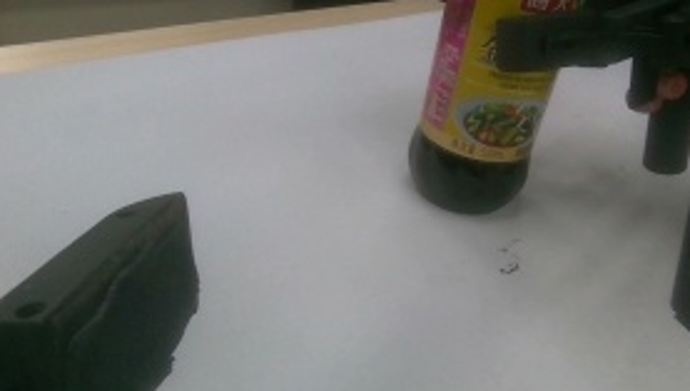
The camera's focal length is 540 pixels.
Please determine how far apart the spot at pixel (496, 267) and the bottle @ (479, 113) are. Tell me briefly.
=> Somewhere around 7.3 centimetres.
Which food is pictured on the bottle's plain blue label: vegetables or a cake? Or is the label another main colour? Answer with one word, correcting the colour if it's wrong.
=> Yellow
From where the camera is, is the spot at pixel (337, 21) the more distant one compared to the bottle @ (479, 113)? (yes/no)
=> yes
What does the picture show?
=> A bottle of dark liquid with a colourful label stands on a white surface, with dark gripper parts at the left and right.
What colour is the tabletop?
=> The tabletop is white.
